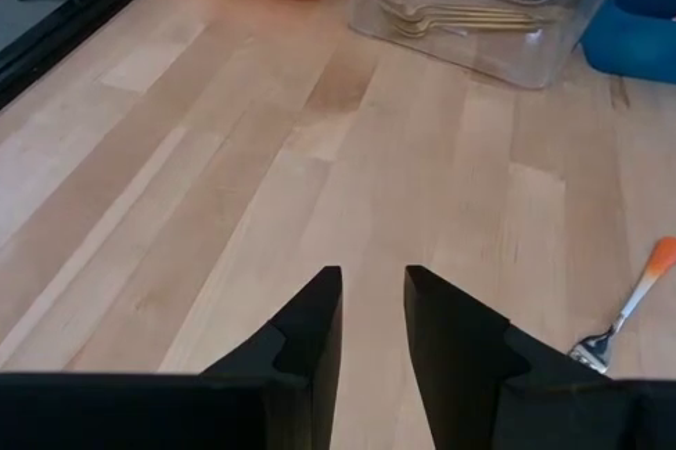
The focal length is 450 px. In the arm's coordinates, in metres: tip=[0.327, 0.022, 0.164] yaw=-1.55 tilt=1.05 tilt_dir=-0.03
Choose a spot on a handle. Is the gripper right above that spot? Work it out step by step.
Handle: pixel (668, 251)
Where the gripper would land: (322, 445)
Offset right in the image ≈ 0.257 m
Offset up in the image ≈ 0.131 m
Image right, in the arm's axes = (cos(yaw), sin(yaw)) = (cos(-1.55), sin(-1.55)) = (0.021, -1.000)
Image up, in the arm's axes = (-sin(yaw), cos(yaw)) = (1.000, 0.021)
Move = offset right × image right + offset up × image up = 0.257 × (0.021, -1.000) + 0.131 × (1.000, 0.021) = (0.136, -0.254) m
Goal = tip + move = (0.327, 0.022) + (0.136, -0.254) = (0.463, -0.232) m
Distance to move = √(0.136² + (-0.254)²) = 0.288 m
Lined up (within 0.02 m)? 0.288 ≥ 0.02, so no
